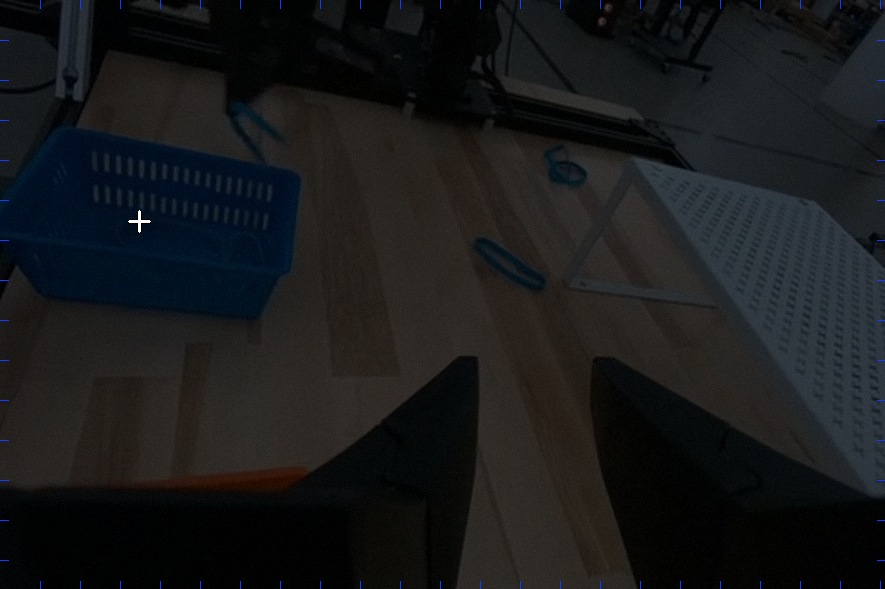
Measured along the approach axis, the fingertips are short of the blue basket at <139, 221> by 0.291 m.
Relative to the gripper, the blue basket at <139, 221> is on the left.
